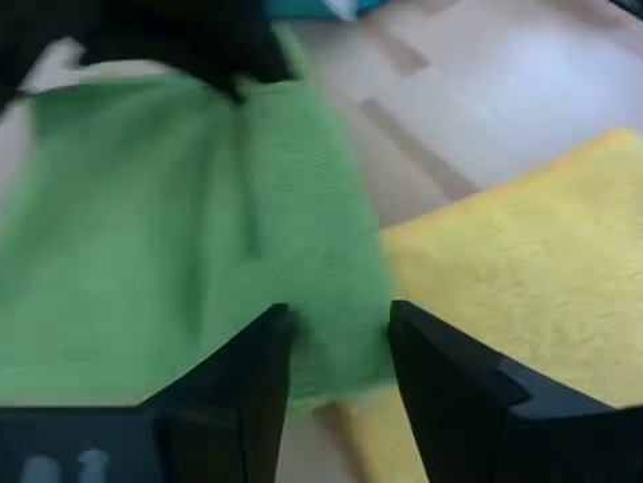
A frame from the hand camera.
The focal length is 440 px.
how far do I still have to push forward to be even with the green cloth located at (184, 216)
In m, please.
about 0.066 metres
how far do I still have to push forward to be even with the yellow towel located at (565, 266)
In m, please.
about 0.039 metres
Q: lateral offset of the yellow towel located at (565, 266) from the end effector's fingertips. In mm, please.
right by 81 millimetres
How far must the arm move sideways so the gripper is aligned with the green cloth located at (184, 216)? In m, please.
left by 0.054 metres
